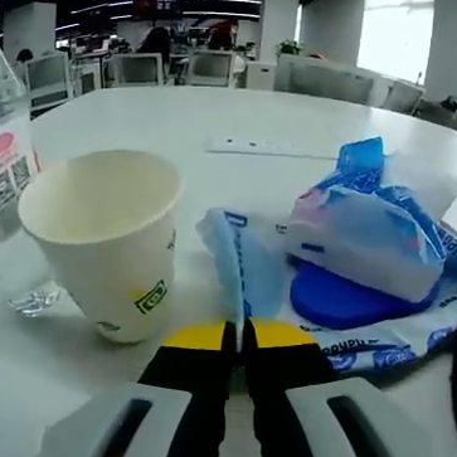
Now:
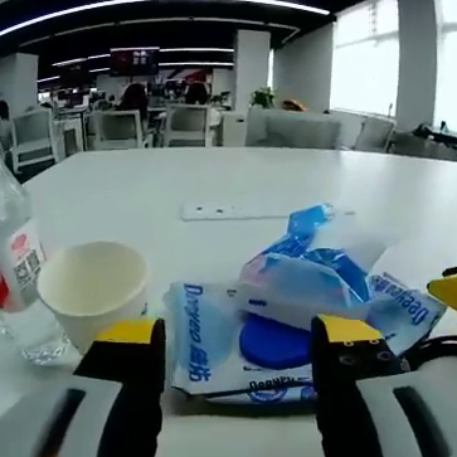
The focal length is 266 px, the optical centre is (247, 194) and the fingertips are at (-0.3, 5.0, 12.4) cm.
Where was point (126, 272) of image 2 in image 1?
[151, 185]
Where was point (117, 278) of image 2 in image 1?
[137, 193]
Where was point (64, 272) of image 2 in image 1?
[61, 187]
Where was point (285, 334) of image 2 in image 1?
[346, 288]
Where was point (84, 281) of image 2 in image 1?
[92, 197]
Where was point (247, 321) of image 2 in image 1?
[300, 270]
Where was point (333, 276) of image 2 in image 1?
[409, 221]
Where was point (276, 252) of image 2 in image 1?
[341, 185]
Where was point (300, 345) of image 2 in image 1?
[364, 304]
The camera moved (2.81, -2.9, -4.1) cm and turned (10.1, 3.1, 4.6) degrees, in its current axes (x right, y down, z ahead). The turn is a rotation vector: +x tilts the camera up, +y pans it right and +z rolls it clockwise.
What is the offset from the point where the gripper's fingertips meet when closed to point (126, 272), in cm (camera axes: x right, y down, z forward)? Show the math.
Match in image 1: (151, 185)
Lens distortion: too large to triangulate
Depth by eye ≈ 15.2 cm
Right of the camera ≈ -7.7 cm
Down from the camera ≈ 5.0 cm
Offset = (right, down, depth) - fingertips = (-7.7, 5.0, 15.2) - (-0.3, 5.0, 12.4) = (-7.4, 0.0, 2.8) cm
Between the fingers? no
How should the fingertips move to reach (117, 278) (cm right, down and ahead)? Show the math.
Match in image 1: (137, 193)
Lens distortion: too large to triangulate
Depth by eye ≈ 15.3 cm
Right of the camera ≈ -8.5 cm
Down from the camera ≈ 5.5 cm
Offset = (right, down, depth) - fingertips = (-8.5, 5.5, 15.3) - (-0.3, 5.0, 12.4) = (-8.2, 0.5, 2.9) cm
Between the fingers? no
